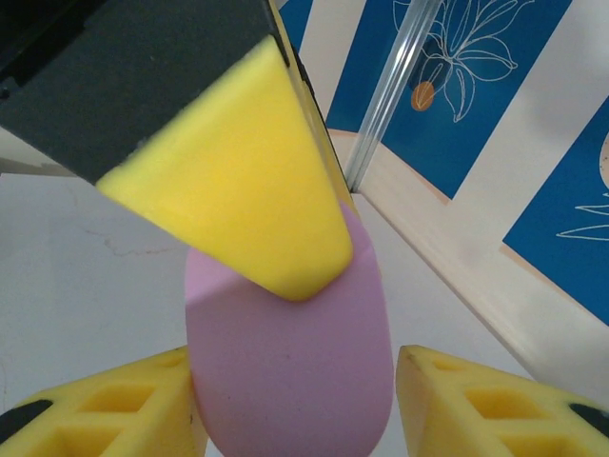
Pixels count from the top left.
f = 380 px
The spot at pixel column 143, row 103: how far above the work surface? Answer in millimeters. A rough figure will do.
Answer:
348mm
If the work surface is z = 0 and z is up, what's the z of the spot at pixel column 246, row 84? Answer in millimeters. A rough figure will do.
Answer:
354mm
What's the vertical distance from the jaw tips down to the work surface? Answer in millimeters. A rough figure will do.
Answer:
292mm
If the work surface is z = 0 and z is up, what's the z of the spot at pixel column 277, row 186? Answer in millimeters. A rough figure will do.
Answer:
342mm
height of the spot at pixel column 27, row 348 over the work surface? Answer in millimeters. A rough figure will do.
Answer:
0mm
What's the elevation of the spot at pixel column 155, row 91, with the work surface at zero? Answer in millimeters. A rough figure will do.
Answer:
350mm
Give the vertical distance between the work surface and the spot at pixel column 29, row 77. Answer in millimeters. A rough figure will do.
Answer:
348mm
